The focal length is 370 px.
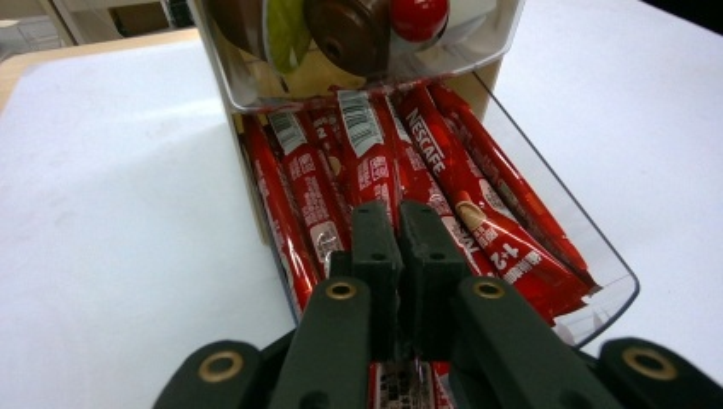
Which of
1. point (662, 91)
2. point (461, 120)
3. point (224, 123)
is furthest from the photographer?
point (662, 91)

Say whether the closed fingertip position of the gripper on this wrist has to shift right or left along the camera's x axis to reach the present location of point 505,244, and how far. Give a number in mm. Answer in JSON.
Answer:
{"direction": "right", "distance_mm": 49}

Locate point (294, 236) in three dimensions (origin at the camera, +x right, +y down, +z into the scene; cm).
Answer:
(-2.6, 1.2, 14.0)

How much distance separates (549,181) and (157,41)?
0.412 m

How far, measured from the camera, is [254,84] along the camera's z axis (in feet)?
0.432

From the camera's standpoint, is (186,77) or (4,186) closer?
(4,186)

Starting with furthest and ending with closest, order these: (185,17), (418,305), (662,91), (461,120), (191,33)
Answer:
(185,17)
(191,33)
(662,91)
(461,120)
(418,305)

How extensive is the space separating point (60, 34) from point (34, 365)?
5.432 ft

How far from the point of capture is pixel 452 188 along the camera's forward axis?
167 millimetres

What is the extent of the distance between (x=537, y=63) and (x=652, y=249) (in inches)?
8.72

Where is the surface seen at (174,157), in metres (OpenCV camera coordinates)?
(-0.138, -0.035, 0.272)

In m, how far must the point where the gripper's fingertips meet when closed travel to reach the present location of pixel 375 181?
0.021

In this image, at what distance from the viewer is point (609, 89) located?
0.332 metres

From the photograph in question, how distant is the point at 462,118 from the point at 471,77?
0.022 meters

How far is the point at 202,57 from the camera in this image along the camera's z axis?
0.375 metres

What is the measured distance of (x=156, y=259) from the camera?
21.3 cm

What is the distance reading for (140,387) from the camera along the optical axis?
0.167 meters

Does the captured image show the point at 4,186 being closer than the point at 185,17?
Yes

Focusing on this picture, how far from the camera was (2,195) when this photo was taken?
24.8 cm

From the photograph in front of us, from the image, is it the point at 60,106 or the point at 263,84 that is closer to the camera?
the point at 263,84

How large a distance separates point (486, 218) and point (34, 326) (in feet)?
0.748

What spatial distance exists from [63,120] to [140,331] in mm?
226

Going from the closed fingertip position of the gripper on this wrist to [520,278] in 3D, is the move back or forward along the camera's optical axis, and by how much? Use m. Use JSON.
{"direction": "forward", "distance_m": 0.035}

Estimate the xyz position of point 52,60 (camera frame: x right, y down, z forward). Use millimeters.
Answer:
(-316, -147, 375)

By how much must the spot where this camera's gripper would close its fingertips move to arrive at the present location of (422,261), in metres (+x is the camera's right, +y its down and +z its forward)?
(0.003, 0.004, -0.037)

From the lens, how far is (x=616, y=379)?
2.12 inches

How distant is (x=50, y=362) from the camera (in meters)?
0.175
